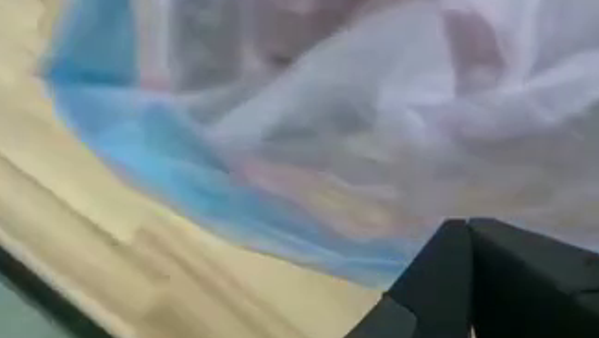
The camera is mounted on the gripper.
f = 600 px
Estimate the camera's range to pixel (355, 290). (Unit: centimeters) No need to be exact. About 37 cm.
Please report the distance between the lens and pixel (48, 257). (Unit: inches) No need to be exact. About 18 in.
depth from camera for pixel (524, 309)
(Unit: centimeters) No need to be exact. About 7 cm.
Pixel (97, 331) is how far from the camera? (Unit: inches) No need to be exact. About 17 in.
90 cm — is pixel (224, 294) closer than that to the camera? Yes.
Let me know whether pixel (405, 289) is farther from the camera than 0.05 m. Yes.
